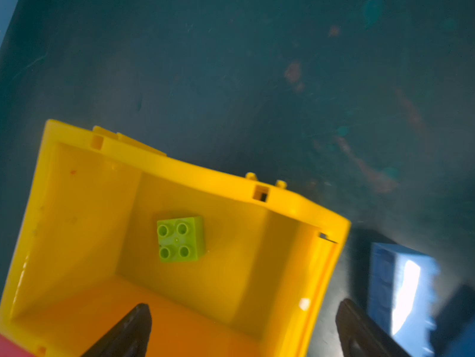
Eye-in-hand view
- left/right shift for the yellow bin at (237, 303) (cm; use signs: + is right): -0.2
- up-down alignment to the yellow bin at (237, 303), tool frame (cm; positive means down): 6.6
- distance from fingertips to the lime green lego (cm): 7.9
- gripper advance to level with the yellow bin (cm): 5.0
